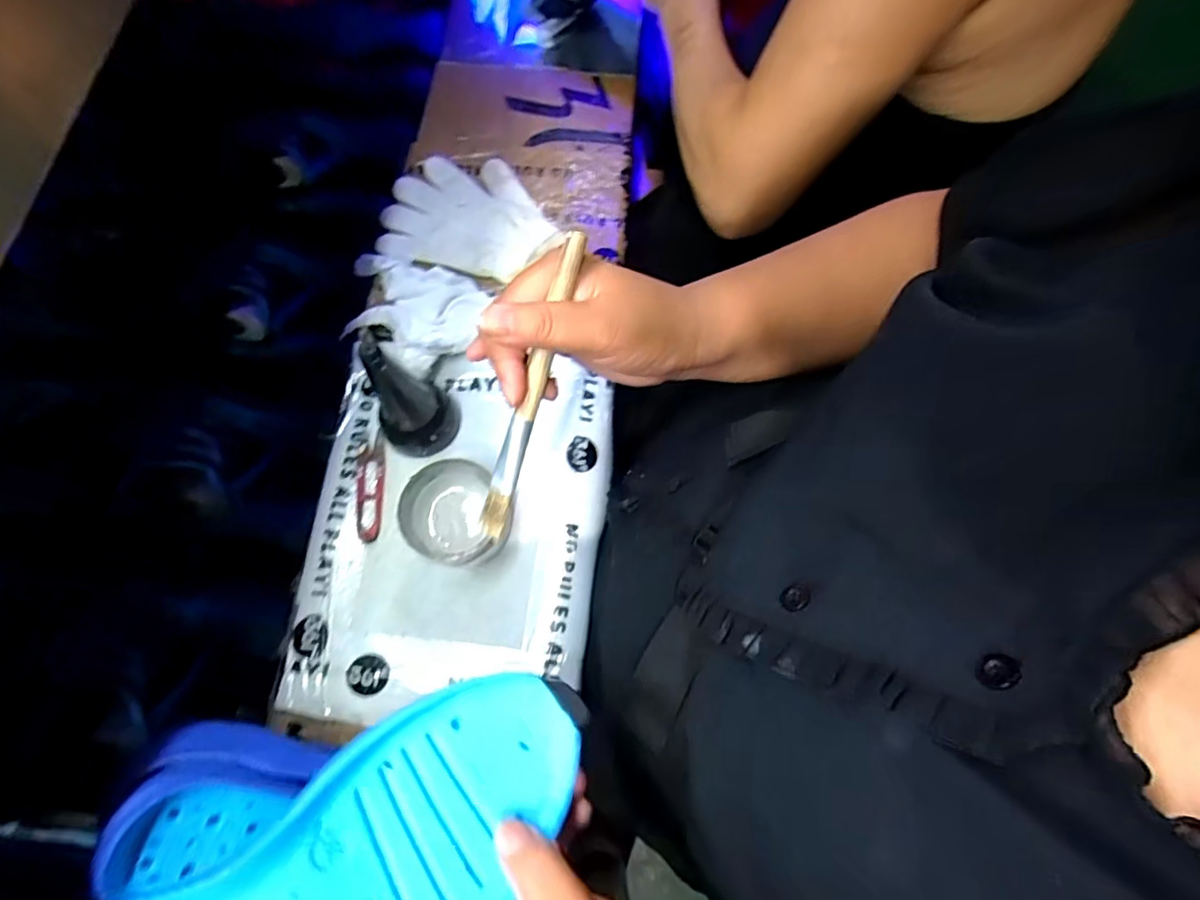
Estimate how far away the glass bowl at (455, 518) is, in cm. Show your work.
Edge pixels: (449, 459), (449, 564)
Physical size across the view ≈ 8.9 cm
Apparent size = 564 − 459 = 105 px
Focal length ≈ 580 px
Depth = focal length × physical size / apparent size = 580 × 8.9 / 105 = 49.2 cm
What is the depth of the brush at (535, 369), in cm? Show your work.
Edge pixels: (578, 230), (488, 541)
Physical size across the view ≈ 15.9 cm
Apparent size = √((578 − 488)² + (541 − 230)²) = 324 px
Depth = focal length × physical size / apparent size = 580 × 15.9 / 324 = 28.5 cm
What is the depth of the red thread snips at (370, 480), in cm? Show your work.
Edge pixels: (377, 429), (368, 544)
Physical size across the view ≈ 10.2 cm
Apparent size = √((377 − 368)² + (544 − 429)²) = 115 px
Depth = focal length × physical size / apparent size = 580 × 10.2 / 115 = 51.4 cm
